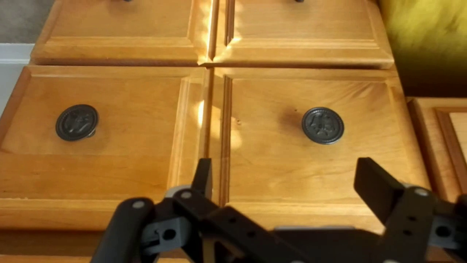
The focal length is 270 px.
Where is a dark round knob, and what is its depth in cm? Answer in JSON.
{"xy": [322, 125], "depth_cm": 19.7}
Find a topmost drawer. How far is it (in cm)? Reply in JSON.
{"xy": [266, 98], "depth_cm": 23.0}
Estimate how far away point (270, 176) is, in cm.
20.0
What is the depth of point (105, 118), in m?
0.222
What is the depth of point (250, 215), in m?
0.189
